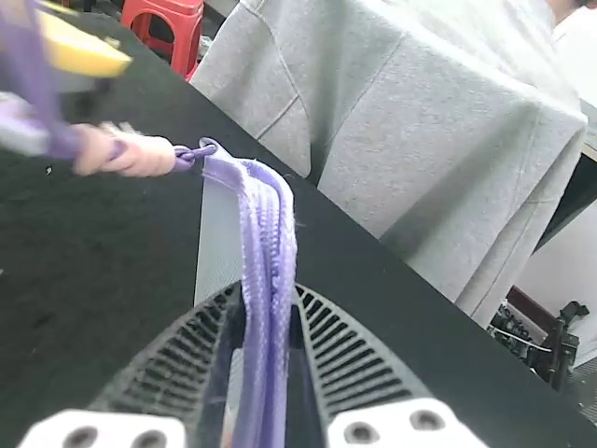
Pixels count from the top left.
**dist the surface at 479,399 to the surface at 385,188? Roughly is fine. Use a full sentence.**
As the crow flies, the surface at 479,399 to the surface at 385,188 is 0.26 metres.

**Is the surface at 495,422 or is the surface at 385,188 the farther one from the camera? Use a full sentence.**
Between the surface at 495,422 and the surface at 385,188, the greater distance from the camera belongs to the surface at 385,188.

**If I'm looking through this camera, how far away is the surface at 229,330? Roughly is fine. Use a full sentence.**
The picture puts the surface at 229,330 at a depth of 0.11 metres.

